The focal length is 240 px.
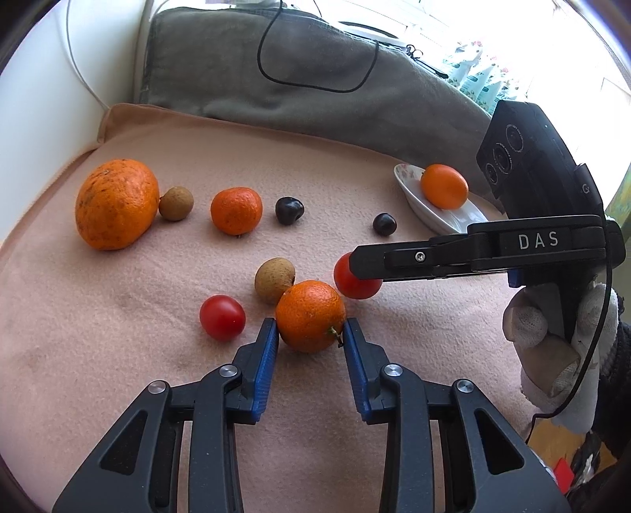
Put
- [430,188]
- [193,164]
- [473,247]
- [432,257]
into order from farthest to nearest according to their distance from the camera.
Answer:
[430,188] > [193,164] > [432,257] > [473,247]

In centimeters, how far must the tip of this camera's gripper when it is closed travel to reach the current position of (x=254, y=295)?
4.2

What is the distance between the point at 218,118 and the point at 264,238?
0.243m

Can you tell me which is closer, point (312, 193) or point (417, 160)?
point (312, 193)

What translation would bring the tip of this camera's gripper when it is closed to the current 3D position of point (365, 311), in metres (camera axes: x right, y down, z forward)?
(0.038, 0.000, 0.033)

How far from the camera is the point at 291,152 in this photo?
30.3cm

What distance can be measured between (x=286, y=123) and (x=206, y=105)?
0.431ft

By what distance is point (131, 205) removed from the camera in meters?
0.121

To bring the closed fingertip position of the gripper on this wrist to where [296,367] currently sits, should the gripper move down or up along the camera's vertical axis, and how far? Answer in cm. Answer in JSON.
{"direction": "down", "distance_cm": 2.3}

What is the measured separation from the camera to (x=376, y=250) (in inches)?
4.94

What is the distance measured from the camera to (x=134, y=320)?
0.365ft

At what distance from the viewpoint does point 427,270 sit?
0.110 metres

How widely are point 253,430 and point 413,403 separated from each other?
79mm

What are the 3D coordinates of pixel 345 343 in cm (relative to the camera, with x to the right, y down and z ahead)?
(1.6, 3.8, 10.8)

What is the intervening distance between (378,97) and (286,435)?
38.9 cm

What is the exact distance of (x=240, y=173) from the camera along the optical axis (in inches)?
9.37

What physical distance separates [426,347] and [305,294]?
0.351ft

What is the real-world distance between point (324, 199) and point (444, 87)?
11.78 inches

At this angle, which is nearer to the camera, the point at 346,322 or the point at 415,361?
the point at 346,322

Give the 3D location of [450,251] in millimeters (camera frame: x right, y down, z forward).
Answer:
(61, -5, 94)

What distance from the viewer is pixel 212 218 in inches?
6.76

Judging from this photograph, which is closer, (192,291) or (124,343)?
(124,343)

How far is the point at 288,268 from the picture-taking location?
14.4 centimetres

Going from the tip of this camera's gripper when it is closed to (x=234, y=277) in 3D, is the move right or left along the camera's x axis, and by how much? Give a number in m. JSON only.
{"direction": "left", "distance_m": 0.050}

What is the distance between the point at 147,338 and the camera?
4.22 inches

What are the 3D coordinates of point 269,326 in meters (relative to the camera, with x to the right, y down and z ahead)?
(-0.020, 0.030, 0.111)

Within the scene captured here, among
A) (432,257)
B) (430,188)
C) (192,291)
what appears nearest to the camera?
(432,257)
